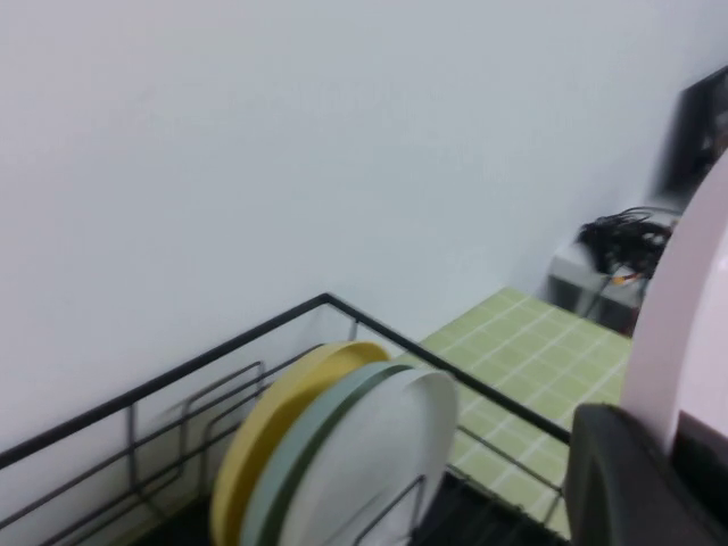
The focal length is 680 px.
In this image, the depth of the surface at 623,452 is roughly 9.3 centimeters.
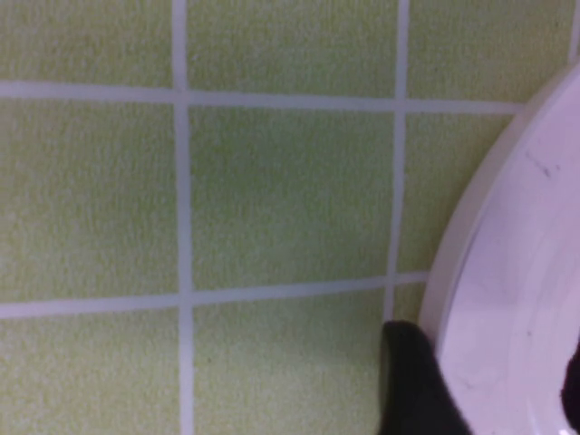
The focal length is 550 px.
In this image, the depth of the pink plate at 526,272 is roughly 14.0 centimeters.
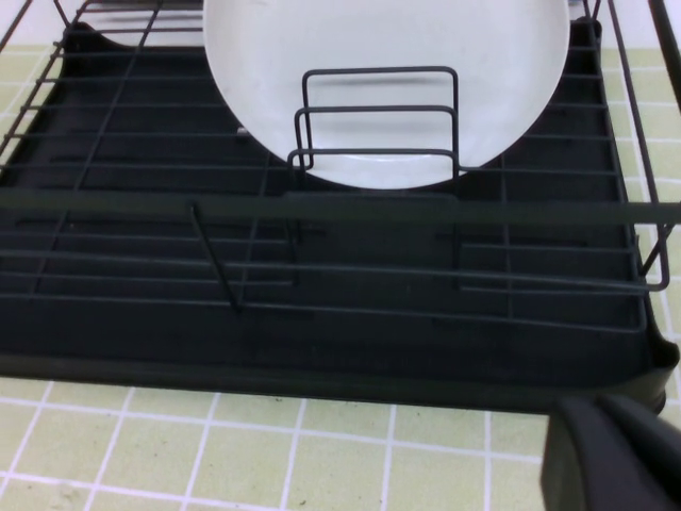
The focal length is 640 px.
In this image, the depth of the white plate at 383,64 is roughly 35.3 centimeters.
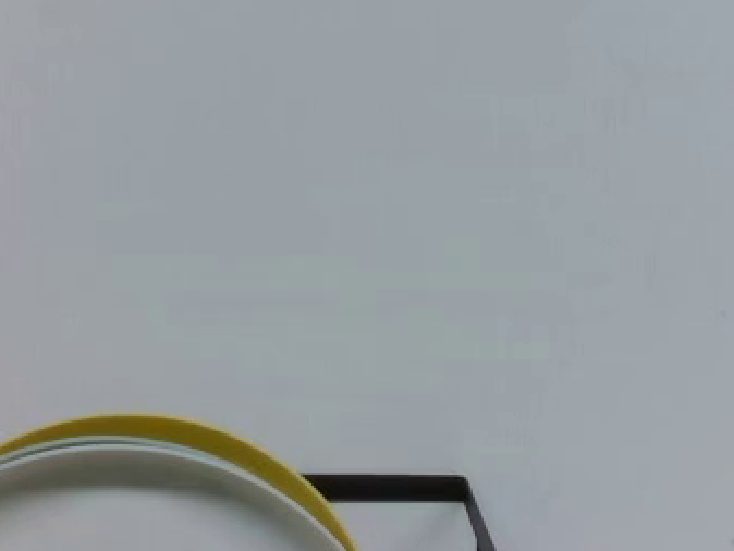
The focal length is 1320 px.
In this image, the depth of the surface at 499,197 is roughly 54.1 centimeters.
